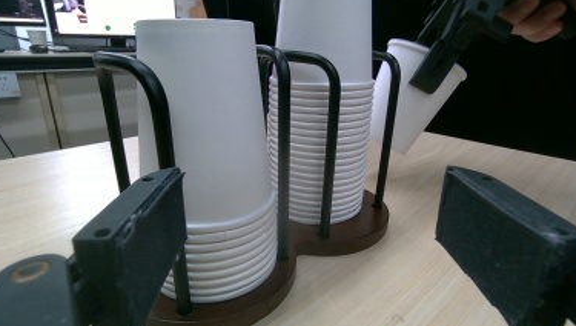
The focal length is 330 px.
### I'd like to know which is nearer the camera: pixel x=252, y=46 or pixel x=40, y=322.
pixel x=40, y=322

### What distance separates pixel x=209, y=23 from the camera?
~13.5 cm

### Need depth of pixel x=326, y=302 from the camera.
~18.5 cm

### how about pixel x=39, y=25, is it farther than 200 cm from the camera
Reply YES or NO.
NO

### Please report the distance between the lens and pixel x=294, y=259.
~20.5 cm

### What's the z-distance of pixel x=377, y=126 from the camera?
~31.8 cm

### How far apart, point to point, are pixel x=209, y=23 and pixel x=39, y=25?
~186.0 cm

